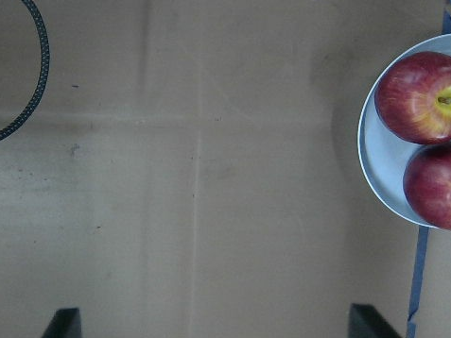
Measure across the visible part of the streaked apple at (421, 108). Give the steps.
Real size ≈ 7.5 cm
Opposite edges: (406, 139), (448, 56)
Size in the image = sqrt((448 - 406)^2 + (139 - 56)^2) = 93 px
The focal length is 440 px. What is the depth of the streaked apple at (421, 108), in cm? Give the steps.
Distance = focal length * real size / size in the image = 440 * 7.5 / 93 = 35.5 cm
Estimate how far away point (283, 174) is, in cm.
43.6
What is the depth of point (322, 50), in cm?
41.6
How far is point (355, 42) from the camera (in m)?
0.41
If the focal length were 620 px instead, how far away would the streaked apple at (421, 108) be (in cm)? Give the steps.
Distance = focal length * real size / size in the image = 620 * 7.5 / 93 = 50.0 cm
